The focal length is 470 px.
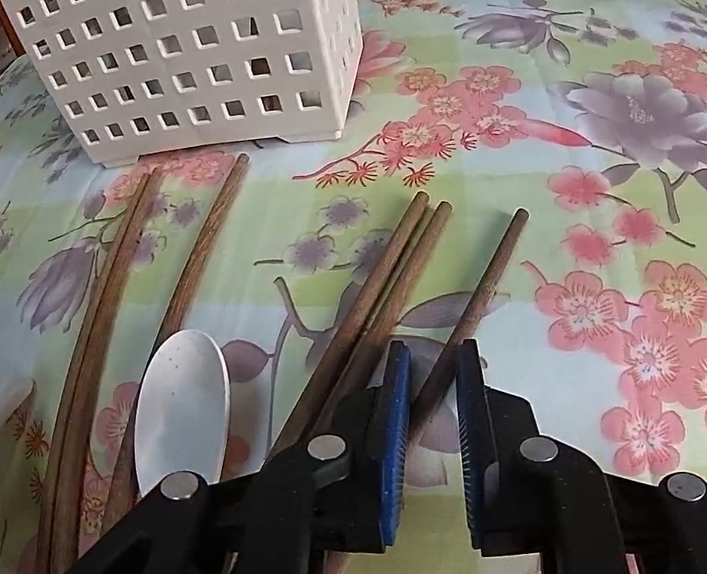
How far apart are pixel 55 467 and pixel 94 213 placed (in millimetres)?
121

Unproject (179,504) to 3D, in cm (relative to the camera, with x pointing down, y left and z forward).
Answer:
(3.6, 3.0, 6.9)

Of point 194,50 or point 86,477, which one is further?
point 194,50

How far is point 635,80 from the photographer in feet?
0.620

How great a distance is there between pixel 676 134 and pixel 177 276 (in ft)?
0.709

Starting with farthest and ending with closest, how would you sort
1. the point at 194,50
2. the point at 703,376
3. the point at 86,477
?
the point at 194,50, the point at 86,477, the point at 703,376

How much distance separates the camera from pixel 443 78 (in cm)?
21.1

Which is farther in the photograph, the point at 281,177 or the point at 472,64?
the point at 472,64

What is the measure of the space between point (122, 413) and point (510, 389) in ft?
0.410

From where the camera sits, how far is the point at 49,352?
16.5cm

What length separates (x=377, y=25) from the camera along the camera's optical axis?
255 millimetres

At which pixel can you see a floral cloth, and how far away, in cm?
(663, 197), 14.8 cm

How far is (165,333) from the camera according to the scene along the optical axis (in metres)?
0.154

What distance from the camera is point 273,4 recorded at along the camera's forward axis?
142 millimetres

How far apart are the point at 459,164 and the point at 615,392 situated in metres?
0.104

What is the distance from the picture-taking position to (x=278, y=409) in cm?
13.6

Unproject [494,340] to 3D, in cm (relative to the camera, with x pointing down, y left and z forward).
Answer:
(1.6, -4.1, 13.4)

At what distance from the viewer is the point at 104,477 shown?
5.23 inches
